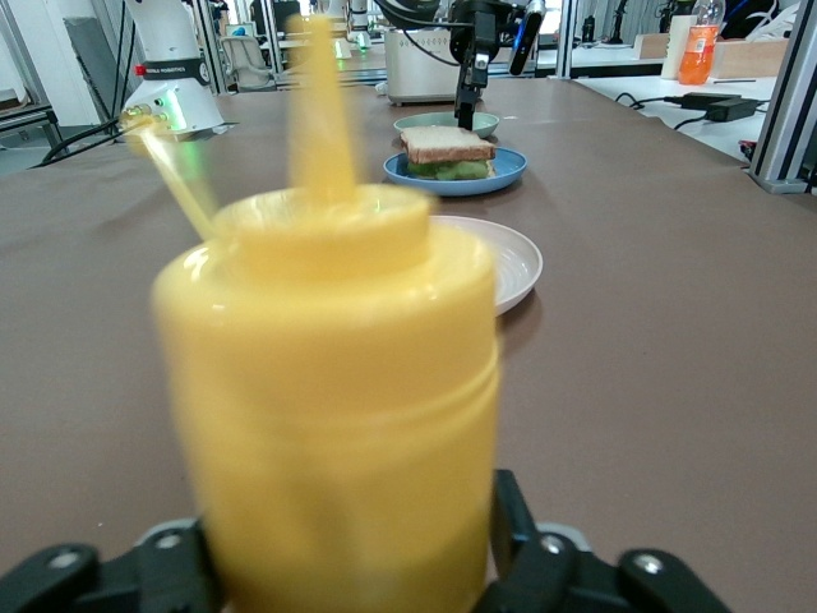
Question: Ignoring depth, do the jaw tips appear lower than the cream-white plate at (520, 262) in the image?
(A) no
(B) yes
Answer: (B)

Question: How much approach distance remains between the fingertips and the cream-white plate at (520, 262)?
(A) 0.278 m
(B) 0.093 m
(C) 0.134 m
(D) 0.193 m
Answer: (A)

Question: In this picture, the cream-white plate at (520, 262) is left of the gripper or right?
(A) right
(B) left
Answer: (A)

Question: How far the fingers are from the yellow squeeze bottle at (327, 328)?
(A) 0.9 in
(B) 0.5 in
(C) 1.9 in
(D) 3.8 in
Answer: (D)

